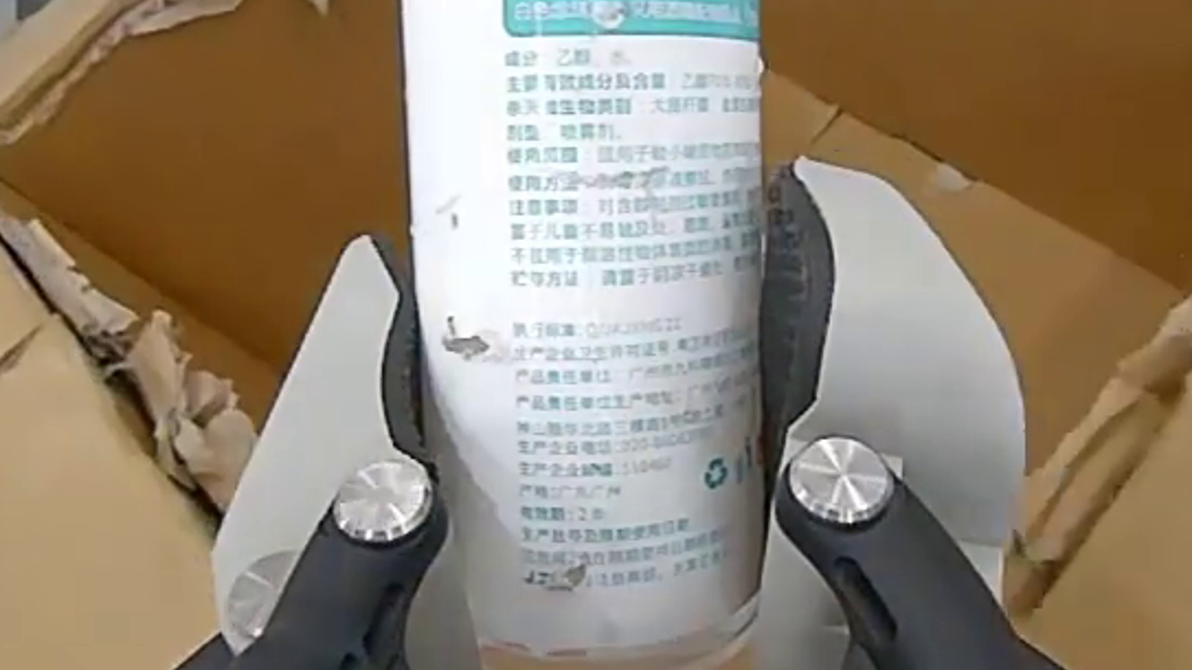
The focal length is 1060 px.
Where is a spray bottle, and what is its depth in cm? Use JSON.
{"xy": [589, 84], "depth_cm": 9.7}
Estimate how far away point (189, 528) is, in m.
0.21
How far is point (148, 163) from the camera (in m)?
0.33
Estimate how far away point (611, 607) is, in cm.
10.4
